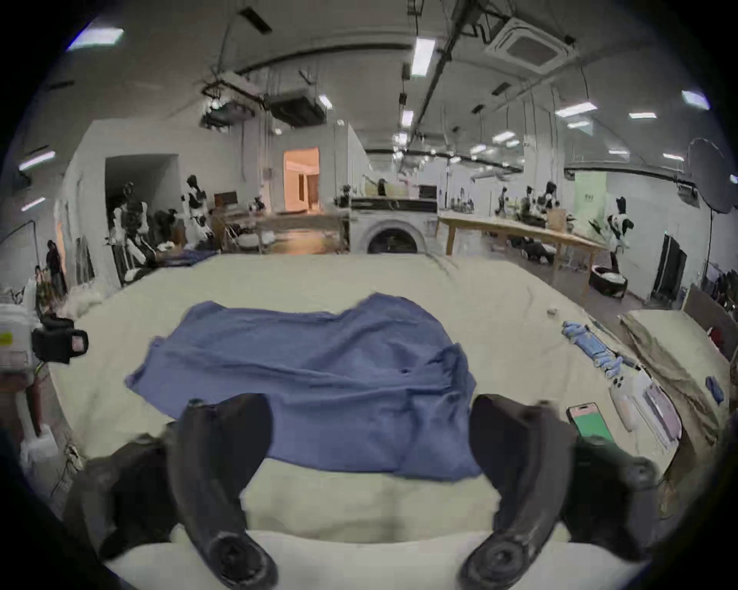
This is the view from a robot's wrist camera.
Out of the surface at [290, 155] and the surface at [336, 486], the one further from the camera is the surface at [290, 155].
Out of the surface at [472, 257] and the surface at [268, 113], the one further from the camera is the surface at [268, 113].
Out of the surface at [337, 171] and the surface at [421, 259], the one further from the camera is the surface at [337, 171].
